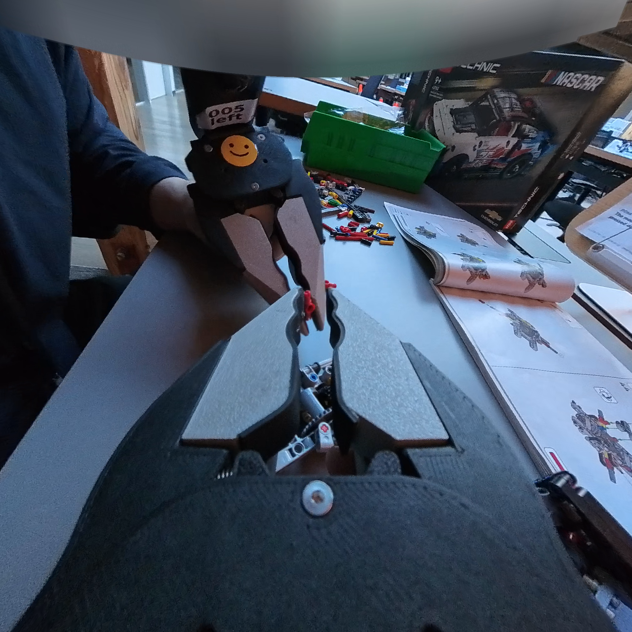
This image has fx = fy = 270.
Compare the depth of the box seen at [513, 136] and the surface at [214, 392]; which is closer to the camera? The surface at [214, 392].
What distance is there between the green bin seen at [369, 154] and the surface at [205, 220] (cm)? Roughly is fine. Around 51 centimeters.
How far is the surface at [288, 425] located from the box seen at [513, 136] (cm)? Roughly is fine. Around 69 centimeters.
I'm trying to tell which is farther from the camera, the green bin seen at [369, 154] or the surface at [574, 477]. The green bin seen at [369, 154].
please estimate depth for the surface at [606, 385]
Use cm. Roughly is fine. Around 27 centimeters.
